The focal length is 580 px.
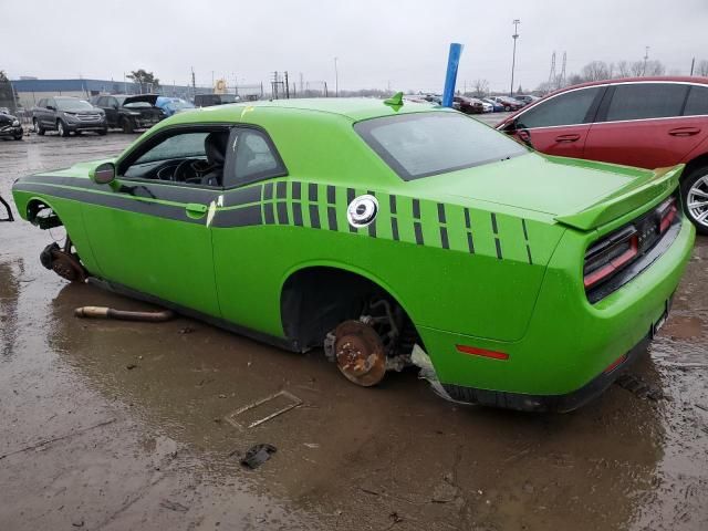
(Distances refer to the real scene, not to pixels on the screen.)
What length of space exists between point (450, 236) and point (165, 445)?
1.68 m

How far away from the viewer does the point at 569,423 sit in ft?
9.35

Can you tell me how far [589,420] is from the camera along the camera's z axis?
112 inches

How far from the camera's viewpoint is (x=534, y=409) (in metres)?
2.49

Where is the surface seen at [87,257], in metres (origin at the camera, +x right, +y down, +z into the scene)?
(-2.04, -0.06, 4.46)

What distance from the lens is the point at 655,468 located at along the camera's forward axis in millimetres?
2500

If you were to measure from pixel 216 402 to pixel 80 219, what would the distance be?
2060 mm

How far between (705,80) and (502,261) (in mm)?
5061

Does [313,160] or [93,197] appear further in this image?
[93,197]

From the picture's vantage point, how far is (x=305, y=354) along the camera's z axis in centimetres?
367

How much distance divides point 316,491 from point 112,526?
0.81 metres

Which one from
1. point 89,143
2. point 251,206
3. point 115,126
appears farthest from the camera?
point 115,126

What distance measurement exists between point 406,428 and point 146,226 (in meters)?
2.12

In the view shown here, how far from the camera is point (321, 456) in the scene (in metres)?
2.66

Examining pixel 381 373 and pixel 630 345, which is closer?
pixel 630 345

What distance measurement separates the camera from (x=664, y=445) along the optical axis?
265 cm

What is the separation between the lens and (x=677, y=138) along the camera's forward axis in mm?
5859

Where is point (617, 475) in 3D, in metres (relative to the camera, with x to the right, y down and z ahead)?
(1.12, 0.89, 2.47)

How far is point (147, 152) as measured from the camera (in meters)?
4.02

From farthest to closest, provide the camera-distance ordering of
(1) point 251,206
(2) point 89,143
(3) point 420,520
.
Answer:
(2) point 89,143, (1) point 251,206, (3) point 420,520

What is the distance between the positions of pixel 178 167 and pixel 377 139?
1.91m

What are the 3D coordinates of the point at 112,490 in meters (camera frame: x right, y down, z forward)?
(-1.03, 0.96, 2.48)

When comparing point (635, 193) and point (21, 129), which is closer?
point (635, 193)
